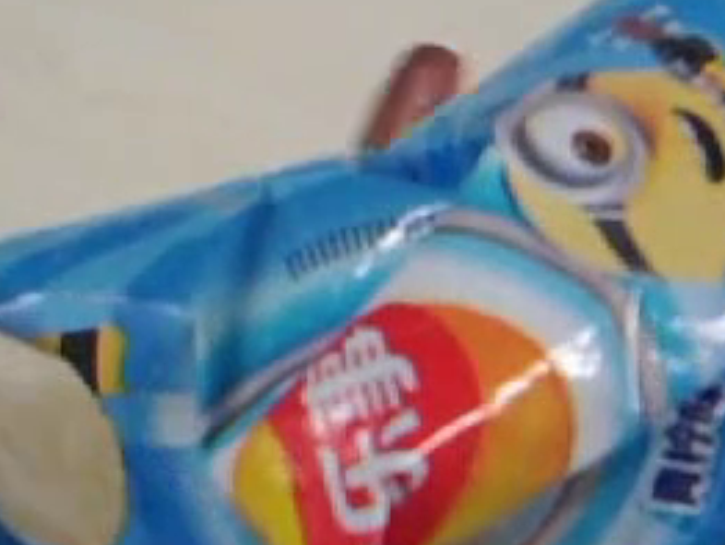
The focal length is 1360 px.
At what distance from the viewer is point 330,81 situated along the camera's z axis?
393 mm

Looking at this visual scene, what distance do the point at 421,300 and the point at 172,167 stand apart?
0.888ft

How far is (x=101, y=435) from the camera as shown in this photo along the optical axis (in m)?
0.122

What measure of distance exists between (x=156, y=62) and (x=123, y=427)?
28.7 cm

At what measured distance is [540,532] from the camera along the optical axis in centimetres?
11.8

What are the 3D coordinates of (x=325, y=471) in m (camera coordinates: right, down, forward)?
(-0.003, 0.017, 0.115)

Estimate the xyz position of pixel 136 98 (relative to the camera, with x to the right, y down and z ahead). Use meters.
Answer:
(-0.065, -0.050, 0.392)

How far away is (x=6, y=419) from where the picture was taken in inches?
4.91

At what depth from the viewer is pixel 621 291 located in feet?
0.398

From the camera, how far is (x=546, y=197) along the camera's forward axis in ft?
0.412

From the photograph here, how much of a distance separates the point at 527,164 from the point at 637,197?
10 millimetres

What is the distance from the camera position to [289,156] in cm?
38.3

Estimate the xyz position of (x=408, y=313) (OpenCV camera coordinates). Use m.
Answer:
(0.004, 0.004, 0.120)

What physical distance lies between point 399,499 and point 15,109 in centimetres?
30.3

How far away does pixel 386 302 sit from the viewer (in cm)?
12.1

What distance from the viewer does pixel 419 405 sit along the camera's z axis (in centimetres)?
11.5
